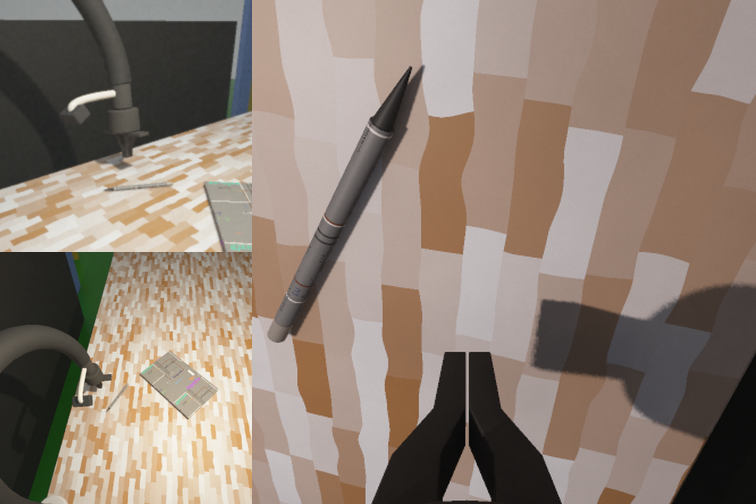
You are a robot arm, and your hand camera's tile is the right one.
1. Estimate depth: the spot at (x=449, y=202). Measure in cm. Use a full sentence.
The camera is separated from the spot at (x=449, y=202) by 15.1 centimetres.
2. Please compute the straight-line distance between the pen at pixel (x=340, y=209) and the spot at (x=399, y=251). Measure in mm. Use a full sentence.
The spot at (x=399, y=251) lies at a distance from the pen at pixel (x=340, y=209) of about 28 millimetres.
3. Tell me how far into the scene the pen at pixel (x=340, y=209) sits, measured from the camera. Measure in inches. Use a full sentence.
The camera is separated from the pen at pixel (x=340, y=209) by 5.8 inches.
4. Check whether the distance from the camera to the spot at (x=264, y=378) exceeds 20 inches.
No
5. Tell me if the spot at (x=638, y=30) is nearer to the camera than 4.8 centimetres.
No
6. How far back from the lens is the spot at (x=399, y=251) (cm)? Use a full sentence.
From the viewpoint of this photo, the spot at (x=399, y=251) is 16.3 centimetres away.
